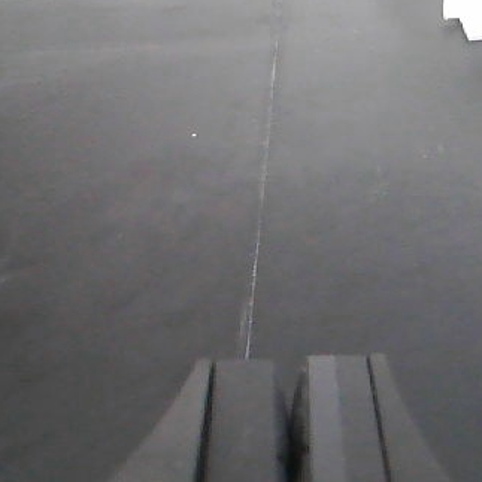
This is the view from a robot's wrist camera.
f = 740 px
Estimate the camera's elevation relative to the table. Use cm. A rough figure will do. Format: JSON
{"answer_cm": 23}
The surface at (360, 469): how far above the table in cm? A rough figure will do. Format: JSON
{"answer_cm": 16}
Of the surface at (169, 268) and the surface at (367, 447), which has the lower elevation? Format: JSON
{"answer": "surface at (169, 268)"}
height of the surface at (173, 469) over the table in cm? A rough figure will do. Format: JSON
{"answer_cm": 16}
